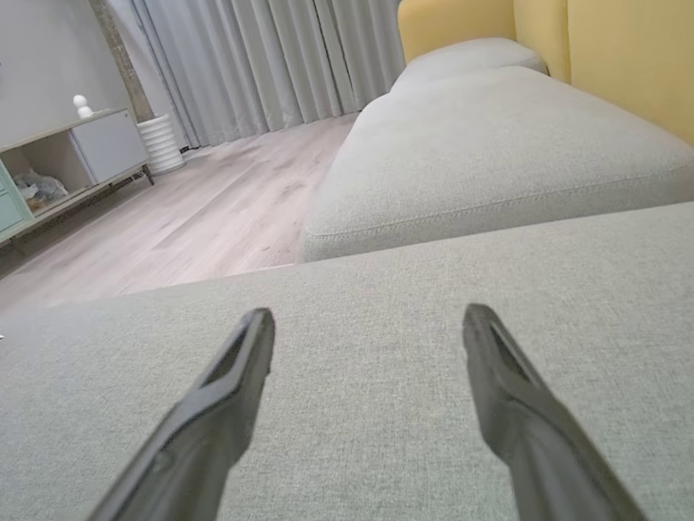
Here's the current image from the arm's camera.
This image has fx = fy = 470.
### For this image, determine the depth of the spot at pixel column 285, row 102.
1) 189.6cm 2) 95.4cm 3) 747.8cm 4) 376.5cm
4)

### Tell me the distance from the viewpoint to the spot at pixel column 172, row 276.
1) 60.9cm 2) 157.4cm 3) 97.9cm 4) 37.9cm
2)

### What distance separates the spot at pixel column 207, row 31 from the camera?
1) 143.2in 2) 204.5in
1)

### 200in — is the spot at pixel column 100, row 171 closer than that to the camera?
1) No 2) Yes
2)

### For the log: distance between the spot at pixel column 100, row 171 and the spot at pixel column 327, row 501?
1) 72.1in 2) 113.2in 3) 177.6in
2)

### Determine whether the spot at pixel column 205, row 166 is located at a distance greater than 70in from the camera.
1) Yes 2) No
1)

